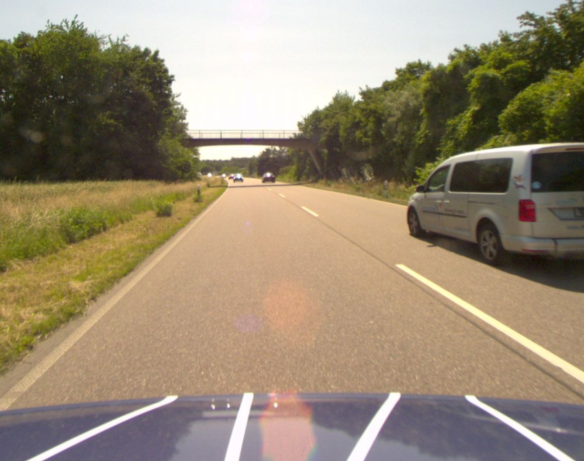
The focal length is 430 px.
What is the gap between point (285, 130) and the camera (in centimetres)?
5258

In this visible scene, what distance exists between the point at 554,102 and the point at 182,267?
48.2ft

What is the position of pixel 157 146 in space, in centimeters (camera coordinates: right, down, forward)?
(-1454, -897, 4434)

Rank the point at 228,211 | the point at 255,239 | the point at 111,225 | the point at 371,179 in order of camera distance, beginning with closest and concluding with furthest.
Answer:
the point at 255,239 → the point at 111,225 → the point at 228,211 → the point at 371,179

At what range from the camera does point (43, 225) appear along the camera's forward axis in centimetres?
938

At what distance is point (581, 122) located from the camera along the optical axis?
14.8 metres

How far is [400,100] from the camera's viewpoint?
96.8 feet

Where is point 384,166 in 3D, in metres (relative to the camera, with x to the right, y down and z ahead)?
(7.06, -5.17, 34.67)

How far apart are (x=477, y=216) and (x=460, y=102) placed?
19955 mm

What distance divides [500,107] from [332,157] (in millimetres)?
27632

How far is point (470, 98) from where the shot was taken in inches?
944

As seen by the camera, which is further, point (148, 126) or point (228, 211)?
point (148, 126)

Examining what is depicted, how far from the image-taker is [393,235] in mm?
11073

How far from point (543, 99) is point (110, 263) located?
15809 mm

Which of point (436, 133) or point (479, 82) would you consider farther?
point (436, 133)

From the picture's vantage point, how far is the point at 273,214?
16.8m

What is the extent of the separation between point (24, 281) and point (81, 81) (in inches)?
1460

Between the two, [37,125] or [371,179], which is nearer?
[371,179]

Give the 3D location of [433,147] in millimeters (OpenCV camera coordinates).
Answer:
(8158, -4989, 25993)

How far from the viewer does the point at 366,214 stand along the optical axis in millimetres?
16134

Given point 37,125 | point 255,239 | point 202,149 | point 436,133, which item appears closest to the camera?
point 255,239

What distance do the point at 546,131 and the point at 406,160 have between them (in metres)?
13.3

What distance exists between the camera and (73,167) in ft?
125
